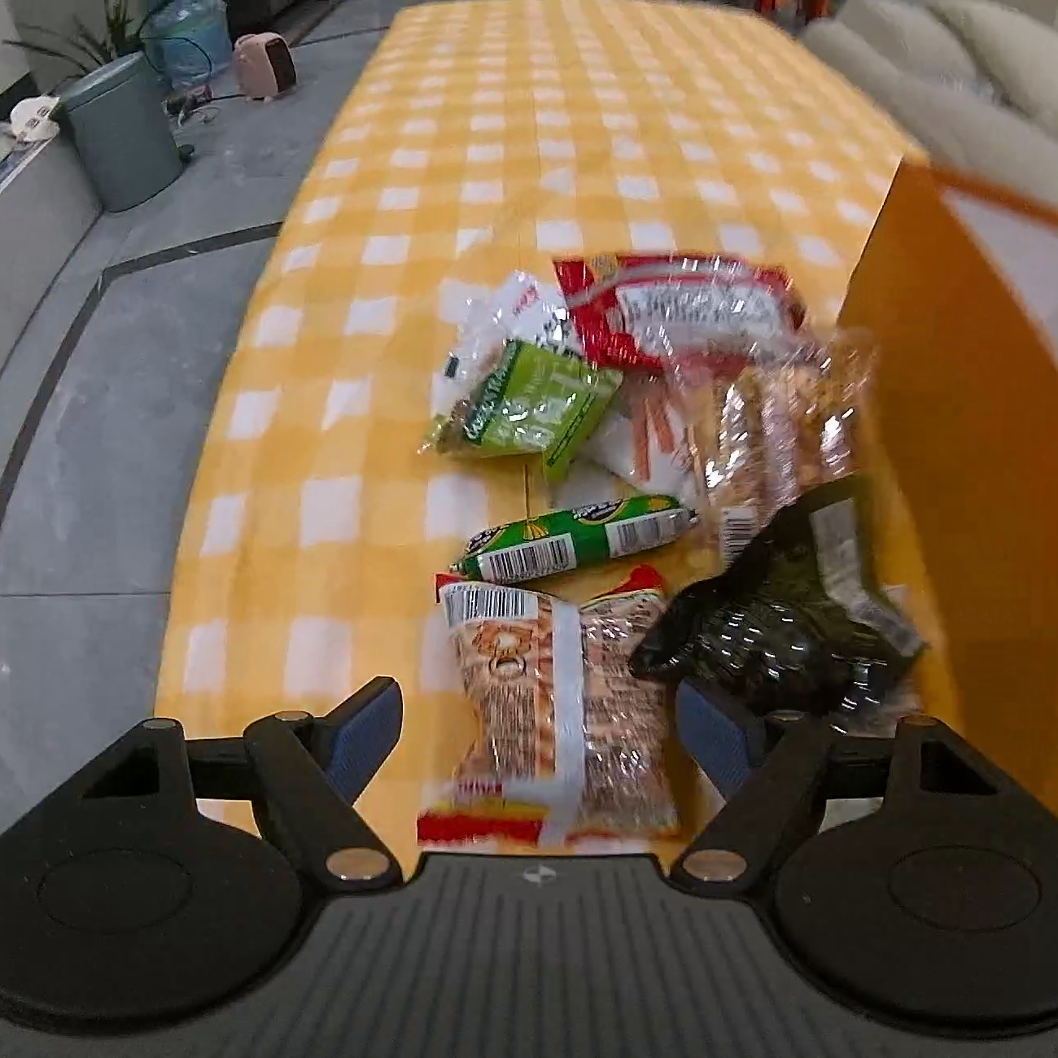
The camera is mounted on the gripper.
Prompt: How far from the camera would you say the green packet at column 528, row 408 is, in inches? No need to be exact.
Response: Roughly 9 inches from the viewpoint.

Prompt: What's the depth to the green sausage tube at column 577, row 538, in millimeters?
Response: Looks like 209 millimeters.

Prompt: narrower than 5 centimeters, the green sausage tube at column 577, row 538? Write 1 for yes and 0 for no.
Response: 1

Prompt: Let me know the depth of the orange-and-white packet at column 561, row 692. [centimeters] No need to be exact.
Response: Roughly 17 centimeters.

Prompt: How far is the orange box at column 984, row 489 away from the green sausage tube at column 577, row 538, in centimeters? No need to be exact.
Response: It comes to 15 centimeters.

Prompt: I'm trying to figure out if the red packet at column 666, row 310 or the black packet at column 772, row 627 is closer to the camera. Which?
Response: The black packet, by the look of it.

